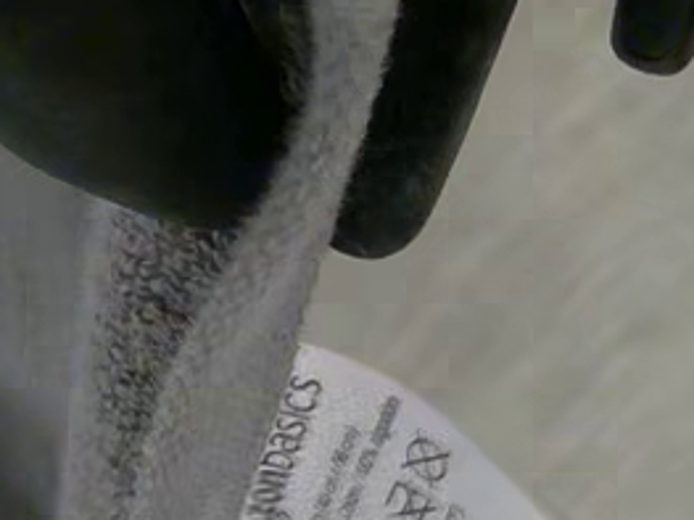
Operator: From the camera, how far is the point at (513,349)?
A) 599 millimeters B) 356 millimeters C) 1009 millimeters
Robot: A) 599 millimeters
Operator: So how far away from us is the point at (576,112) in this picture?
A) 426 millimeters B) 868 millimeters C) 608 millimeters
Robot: C) 608 millimeters
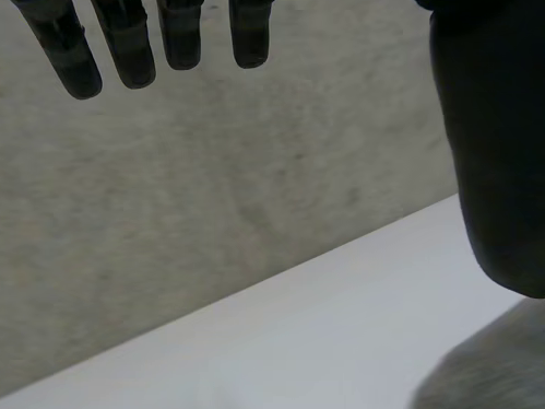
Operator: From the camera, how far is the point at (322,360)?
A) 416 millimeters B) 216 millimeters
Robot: A) 416 millimeters
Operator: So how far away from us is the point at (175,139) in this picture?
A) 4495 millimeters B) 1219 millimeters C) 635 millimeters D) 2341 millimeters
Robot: C) 635 millimeters
